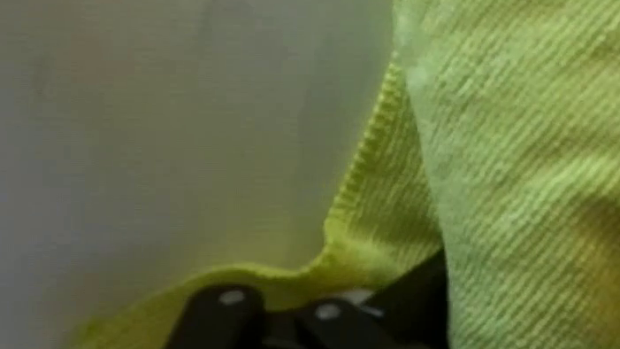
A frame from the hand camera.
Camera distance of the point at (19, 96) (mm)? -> About 160 mm from the camera.
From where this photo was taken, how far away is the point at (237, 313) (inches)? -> The depth is 4.6 in.
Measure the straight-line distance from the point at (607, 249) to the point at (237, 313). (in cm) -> Just about 6.9 cm.
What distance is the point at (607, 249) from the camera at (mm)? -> That's 116 mm.
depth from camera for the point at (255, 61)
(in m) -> Estimated at 0.155 m.
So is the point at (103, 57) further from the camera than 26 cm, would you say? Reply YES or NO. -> NO.
